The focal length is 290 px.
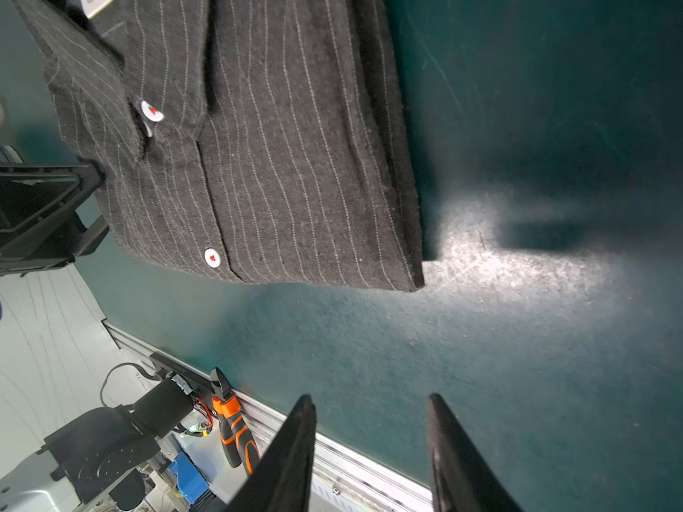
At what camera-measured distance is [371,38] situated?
102 mm

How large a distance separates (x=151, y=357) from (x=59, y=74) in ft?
1.416

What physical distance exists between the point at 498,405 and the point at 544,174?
120 mm

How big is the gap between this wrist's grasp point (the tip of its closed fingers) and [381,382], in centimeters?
11.8

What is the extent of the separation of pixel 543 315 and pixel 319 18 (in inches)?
5.51

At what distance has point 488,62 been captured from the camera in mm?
94

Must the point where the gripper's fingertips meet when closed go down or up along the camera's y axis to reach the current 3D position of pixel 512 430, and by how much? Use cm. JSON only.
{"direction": "down", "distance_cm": 4.3}

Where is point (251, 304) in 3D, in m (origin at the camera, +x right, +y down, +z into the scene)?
(-0.079, 0.040, 0.263)

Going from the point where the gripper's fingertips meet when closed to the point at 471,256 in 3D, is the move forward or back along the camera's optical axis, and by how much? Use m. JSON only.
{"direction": "forward", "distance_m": 0.032}

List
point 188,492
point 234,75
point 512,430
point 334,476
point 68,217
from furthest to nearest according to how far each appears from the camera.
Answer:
point 188,492
point 334,476
point 68,217
point 512,430
point 234,75

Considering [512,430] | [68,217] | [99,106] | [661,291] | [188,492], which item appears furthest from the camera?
[188,492]

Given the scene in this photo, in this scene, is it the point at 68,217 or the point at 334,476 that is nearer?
the point at 68,217

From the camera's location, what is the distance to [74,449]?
1.166 ft

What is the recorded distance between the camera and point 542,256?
0.110 m

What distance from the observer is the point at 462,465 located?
0.209 ft

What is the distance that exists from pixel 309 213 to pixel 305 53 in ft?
0.192

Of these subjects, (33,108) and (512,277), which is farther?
(33,108)

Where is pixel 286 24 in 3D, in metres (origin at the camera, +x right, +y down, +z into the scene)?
(-0.019, -0.077, 0.102)

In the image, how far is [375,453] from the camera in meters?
0.254

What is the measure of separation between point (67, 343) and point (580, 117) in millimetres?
831

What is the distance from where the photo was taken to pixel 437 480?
0.267 feet

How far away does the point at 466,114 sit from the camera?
0.104 m

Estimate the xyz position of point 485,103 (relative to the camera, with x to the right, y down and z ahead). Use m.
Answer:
(0.053, -0.052, 0.099)

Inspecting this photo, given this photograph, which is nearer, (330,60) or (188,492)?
(330,60)

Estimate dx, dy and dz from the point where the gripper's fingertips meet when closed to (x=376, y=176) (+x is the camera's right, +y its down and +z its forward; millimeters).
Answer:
(7, -77, 14)

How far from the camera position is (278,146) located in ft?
0.418

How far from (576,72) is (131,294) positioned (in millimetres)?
546
